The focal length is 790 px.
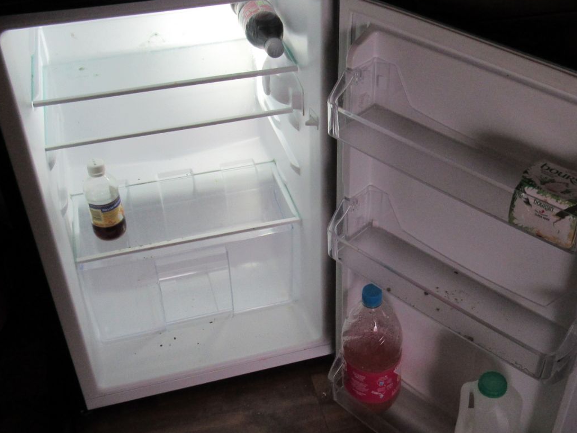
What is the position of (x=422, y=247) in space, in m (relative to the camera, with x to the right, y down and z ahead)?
(0.23, 0.05, 1.36)

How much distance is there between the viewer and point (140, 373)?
1678mm

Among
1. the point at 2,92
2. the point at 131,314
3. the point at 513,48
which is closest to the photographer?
the point at 513,48

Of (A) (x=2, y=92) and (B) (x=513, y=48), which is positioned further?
(A) (x=2, y=92)

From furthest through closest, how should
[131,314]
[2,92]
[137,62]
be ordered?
[131,314] > [137,62] > [2,92]

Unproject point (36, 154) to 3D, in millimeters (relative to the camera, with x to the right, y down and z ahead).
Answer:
(-415, -103, 1339)

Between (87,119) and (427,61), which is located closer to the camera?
(427,61)

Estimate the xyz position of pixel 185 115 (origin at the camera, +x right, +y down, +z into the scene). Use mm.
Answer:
(-197, -193, 1533)

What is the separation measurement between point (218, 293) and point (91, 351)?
0.31m

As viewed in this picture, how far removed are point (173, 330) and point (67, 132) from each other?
0.50m

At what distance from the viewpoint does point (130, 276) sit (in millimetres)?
1714

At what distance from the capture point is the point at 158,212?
169 centimetres

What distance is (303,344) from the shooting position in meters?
1.71

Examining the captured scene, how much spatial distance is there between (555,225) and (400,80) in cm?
37

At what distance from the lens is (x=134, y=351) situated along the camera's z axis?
1.73 meters

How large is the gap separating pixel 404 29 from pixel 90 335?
0.95 metres

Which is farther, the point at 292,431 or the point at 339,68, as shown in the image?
the point at 292,431

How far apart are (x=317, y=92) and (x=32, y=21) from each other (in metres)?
0.47

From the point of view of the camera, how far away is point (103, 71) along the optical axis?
145cm

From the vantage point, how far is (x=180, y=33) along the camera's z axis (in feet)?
5.32

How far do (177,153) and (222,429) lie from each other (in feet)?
2.02

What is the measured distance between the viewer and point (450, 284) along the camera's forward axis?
1.30m

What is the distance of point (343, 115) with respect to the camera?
1.25 m
